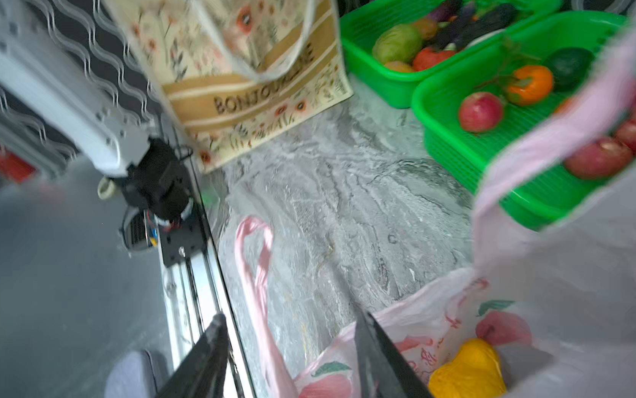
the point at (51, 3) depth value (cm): 36
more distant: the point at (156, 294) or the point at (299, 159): point at (299, 159)
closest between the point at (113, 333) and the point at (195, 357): point at (195, 357)
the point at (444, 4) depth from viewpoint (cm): 61
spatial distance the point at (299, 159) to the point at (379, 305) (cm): 27
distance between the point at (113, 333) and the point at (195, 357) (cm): 41
